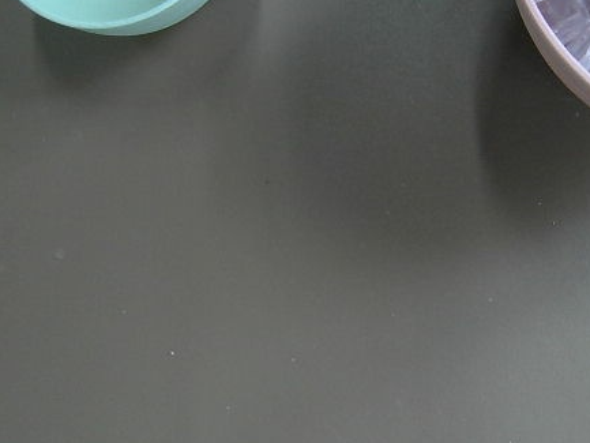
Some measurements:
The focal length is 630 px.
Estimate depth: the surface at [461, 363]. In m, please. 0.312
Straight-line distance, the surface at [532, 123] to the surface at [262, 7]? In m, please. 0.158
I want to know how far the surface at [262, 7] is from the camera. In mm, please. 345
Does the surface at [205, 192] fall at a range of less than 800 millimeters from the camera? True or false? True
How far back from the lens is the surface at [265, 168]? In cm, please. 33.9
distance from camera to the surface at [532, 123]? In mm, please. 312
